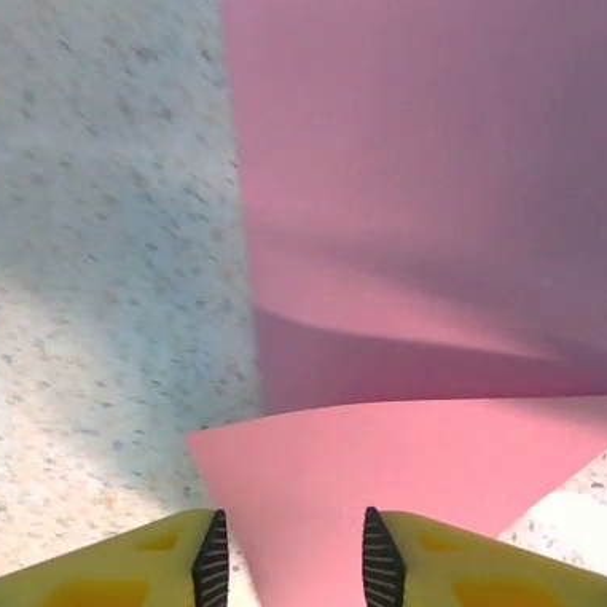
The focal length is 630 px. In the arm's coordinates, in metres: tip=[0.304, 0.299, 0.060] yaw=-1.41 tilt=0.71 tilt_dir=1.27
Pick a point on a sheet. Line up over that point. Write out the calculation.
Sheet: at (462, 160)
Spot straight below the gripper: (448, 435)
Offset right in the image ≈ 0.001 m
Offset up in the image ≈ 0.058 m
Image right, in the arm's axes = (cos(yaw), sin(yaw)) = (cos(-1.41), sin(-1.41)) = (0.160, -0.987)
Image up, in the arm's axes = (-sin(yaw), cos(yaw)) = (0.987, 0.160)
Move = offset right × image right + offset up × image up = 0.001 × (0.160, -0.987) + 0.058 × (0.987, 0.160) = (0.057, 0.008) m
Target = tip + move = (0.304, 0.299) + (0.057, 0.008) = (0.361, 0.307) m
Length of the move = √(0.057² + 0.008²) = 0.058 m
Lined up to begin with (within 0.02 m)? 0.058 ≥ 0.02, so no
